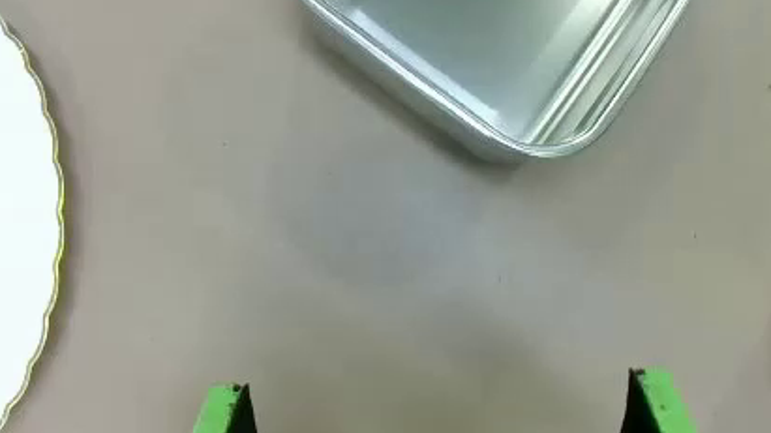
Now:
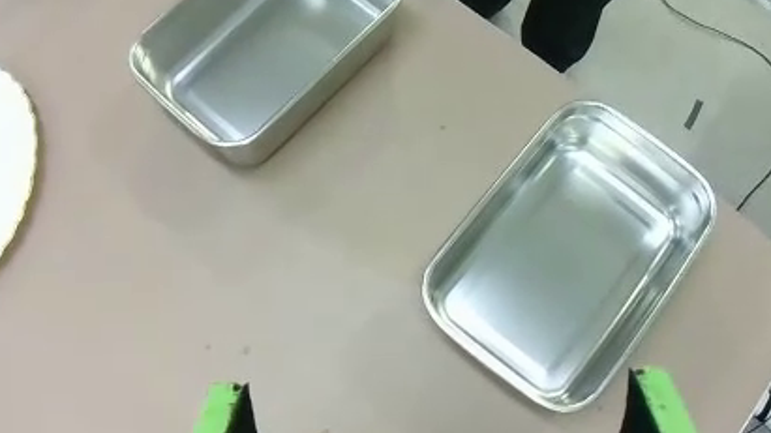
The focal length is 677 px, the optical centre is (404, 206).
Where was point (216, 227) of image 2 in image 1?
[463, 280]
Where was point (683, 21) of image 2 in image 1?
out of view
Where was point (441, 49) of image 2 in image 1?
out of view
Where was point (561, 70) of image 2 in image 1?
out of view
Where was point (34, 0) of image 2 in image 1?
out of view
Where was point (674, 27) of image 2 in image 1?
out of view
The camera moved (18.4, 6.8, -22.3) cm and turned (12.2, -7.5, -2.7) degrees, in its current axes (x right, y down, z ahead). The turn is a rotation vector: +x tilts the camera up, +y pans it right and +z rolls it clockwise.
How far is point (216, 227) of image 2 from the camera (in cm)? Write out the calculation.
Match in image 1: (463, 280)
Lens distortion: small
Without the rotation = (463, 280) rotated by (-12.2, 7.5, 2.7) degrees = (552, 440)
Shift in x = 552 - 216 = 336 px
Pixels from centre = 552 - 404 = 148 px
Depth = (focal length * move right - pixels from centre * move ahead) / shift = (677 * 18.4 - 148 * (-22.3)) / 336 = (12456.8 - (-3300.4)) / 336 = 15757.2 / 336 = 46.9 cm
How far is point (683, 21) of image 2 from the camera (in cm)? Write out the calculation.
Match in image 1: out of view, so can't triangulate
Estimated depth ≈ 159.6 cm
